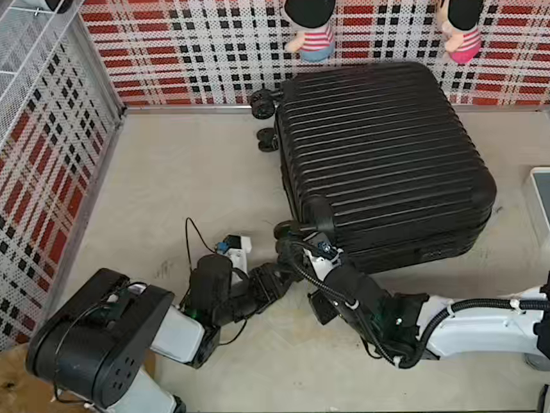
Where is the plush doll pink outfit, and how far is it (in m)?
(460, 4), 0.963 m
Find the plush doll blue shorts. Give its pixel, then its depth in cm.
(308, 3), 94.1 cm
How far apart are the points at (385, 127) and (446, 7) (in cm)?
28.5
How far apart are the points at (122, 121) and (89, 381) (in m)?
0.903
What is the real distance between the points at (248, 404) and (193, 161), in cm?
55.4
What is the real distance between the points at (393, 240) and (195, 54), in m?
0.680
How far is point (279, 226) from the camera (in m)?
0.801
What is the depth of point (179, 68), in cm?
119.3
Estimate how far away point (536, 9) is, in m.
1.062
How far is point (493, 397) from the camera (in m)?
0.801
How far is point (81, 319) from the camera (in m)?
0.486
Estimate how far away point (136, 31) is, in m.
1.097
